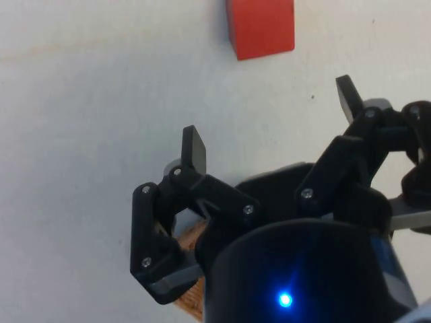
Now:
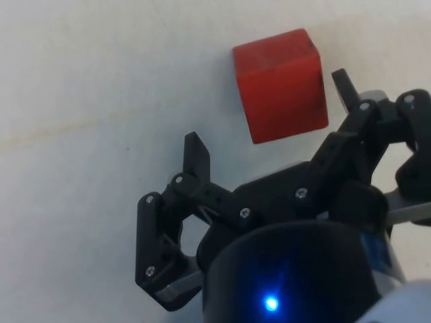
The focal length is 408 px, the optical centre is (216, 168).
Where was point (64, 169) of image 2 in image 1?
[69, 84]
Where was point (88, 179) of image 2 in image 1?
[89, 95]
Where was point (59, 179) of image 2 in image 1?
[63, 93]
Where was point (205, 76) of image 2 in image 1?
[199, 9]
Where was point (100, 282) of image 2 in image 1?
[85, 198]
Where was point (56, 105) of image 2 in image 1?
[72, 24]
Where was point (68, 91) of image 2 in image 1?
[84, 11]
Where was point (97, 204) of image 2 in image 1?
[94, 120]
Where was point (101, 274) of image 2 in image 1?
[88, 189]
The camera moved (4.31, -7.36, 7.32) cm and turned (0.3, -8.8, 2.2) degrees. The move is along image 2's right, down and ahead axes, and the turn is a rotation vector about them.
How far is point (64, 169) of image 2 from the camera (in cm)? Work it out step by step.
In image 1: (69, 84)
Lens distortion: small
Without the rotation = (69, 84) rotated by (-0.3, 8.8, -2.2) degrees = (134, 94)
Parallax in y = 94 - 169 = -75 px
Pixels from centre = 94 - 168 = -74 px
Depth = (focal length * move down - pixels from centre * move ahead) / parallax = (408 * (-7.36) - (-74) * 7.32) / (-75) = (-3002.88 - (-541.68)) / (-75) = -2461.2 / (-75) = 32.8 cm
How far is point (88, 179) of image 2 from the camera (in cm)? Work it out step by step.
In image 1: (89, 95)
Lens distortion: small
Without the rotation = (89, 95) rotated by (-0.3, 8.8, -2.2) degrees = (153, 103)
Parallax in y = 103 - 179 = -76 px
Pixels from centre = 103 - 168 = -65 px
Depth = (focal length * move down - pixels from centre * move ahead) / parallax = (408 * (-7.36) - (-65) * 7.32) / (-76) = (-3002.88 - (-475.8)) / (-76) = -2527.08 / (-76) = 33.3 cm
